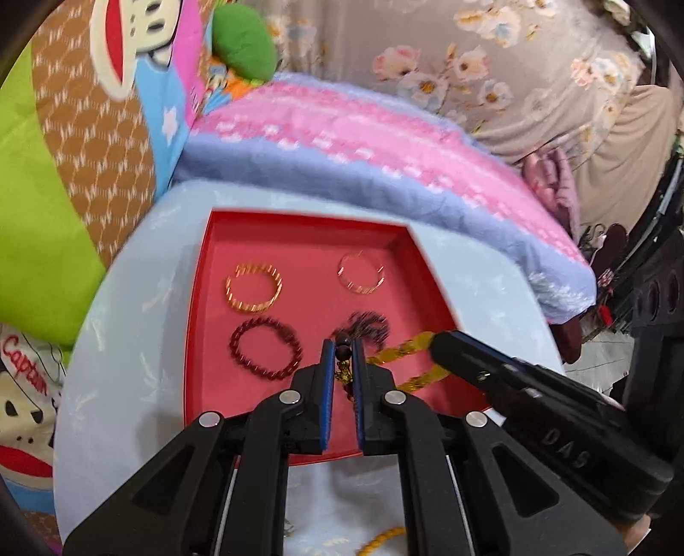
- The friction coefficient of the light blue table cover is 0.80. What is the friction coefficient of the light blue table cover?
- The light blue table cover's friction coefficient is 0.80.
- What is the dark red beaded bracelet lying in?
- A red tray
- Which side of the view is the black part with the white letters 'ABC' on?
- It's on the right, but the white letters on it read 'DAS', not 'ABC'.
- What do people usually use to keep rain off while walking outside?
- An umbrella
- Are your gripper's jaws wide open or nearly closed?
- Nearly closed
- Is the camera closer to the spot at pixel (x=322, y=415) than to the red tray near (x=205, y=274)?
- Yes.
